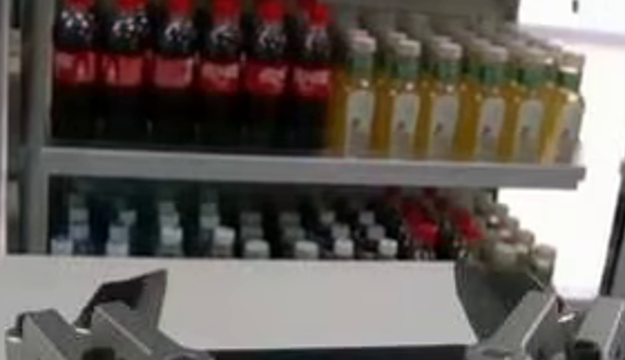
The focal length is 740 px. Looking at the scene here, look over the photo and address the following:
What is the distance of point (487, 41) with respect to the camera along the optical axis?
1.239 metres

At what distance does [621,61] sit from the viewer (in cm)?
177.4

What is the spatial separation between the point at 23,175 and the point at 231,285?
0.597m

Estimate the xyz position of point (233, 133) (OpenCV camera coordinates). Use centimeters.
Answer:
(-12.3, -7.3, 113.9)

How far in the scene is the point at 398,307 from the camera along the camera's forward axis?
557 mm

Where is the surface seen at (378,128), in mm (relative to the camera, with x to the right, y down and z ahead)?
(104, -83, 1183)

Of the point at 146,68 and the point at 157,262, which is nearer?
the point at 157,262

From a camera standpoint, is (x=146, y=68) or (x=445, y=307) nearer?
(x=445, y=307)

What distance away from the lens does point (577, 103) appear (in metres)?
1.233

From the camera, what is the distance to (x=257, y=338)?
49.1 centimetres

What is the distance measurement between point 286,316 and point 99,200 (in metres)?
0.869

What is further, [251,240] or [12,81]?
[251,240]

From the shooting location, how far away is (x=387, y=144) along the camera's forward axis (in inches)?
46.75

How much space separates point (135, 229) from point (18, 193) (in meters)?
0.238

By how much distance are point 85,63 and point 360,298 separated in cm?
66.0

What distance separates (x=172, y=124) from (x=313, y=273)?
58.3cm

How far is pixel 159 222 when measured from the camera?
3.930ft

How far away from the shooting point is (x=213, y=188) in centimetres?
134.7

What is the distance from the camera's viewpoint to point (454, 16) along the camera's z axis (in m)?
1.494

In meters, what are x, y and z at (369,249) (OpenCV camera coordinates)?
(0.093, 0.113, 1.245)

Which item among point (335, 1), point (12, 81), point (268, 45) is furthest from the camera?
point (335, 1)

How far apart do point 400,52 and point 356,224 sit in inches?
13.11

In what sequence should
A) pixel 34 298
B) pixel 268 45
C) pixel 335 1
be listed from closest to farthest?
pixel 34 298 → pixel 268 45 → pixel 335 1
